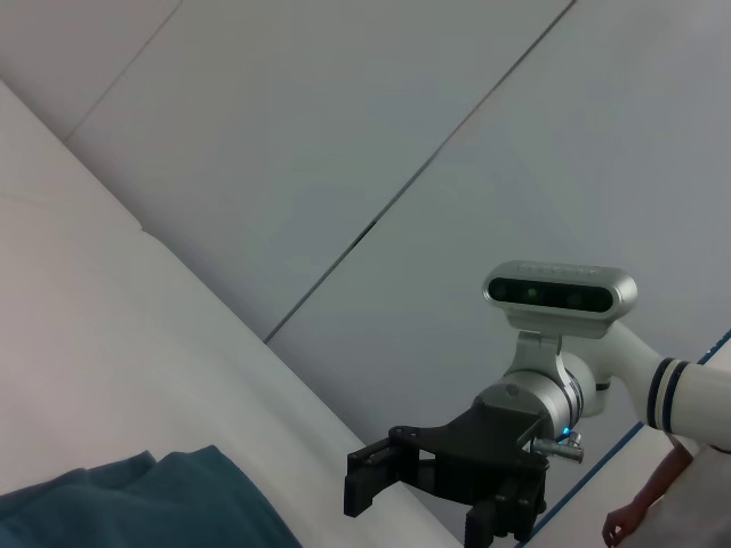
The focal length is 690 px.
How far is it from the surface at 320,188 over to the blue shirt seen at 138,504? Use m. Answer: It's about 0.544 meters.
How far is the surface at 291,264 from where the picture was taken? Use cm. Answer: It's 87.2 centimeters away.
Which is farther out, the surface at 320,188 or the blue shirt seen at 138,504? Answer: My answer is the surface at 320,188.
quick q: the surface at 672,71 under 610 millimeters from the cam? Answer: no
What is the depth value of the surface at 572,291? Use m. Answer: Roughly 0.418 meters.
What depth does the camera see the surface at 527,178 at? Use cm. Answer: I'd say 81.6 centimeters.
